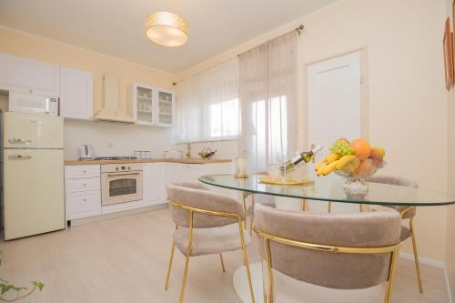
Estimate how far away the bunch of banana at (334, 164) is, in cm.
106.0
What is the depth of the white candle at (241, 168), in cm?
174.3
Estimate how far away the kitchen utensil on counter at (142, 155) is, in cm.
411.7
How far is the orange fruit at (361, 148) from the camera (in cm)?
104.8
